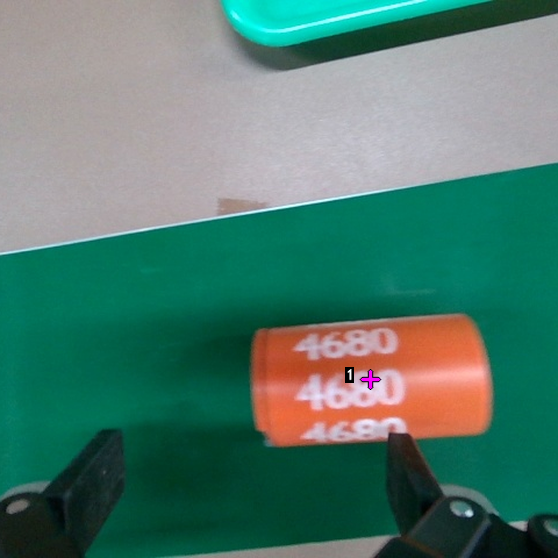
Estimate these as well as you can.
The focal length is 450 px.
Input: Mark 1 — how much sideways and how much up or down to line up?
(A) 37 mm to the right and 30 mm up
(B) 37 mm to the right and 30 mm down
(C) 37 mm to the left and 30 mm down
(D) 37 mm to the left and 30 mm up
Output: (A)
